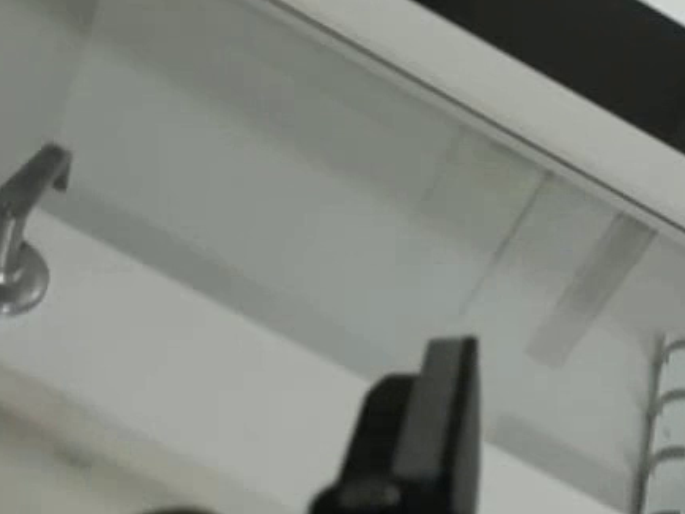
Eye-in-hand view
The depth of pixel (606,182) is 63.4 inches.
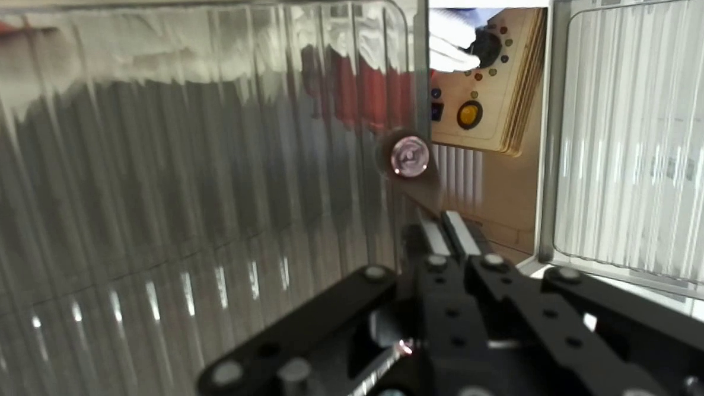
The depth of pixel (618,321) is 4.1 inches.
